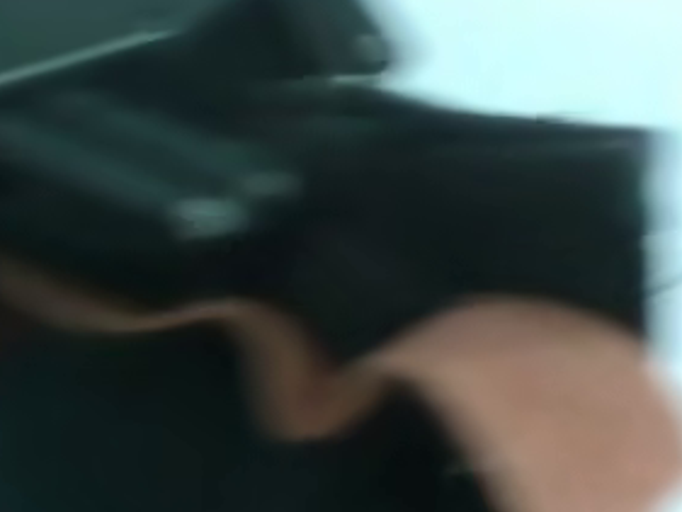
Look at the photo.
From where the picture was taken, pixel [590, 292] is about 0.14 metres away.
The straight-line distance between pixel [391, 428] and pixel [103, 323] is 0.03 metres.
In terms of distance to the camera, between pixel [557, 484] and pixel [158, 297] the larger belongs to pixel [158, 297].
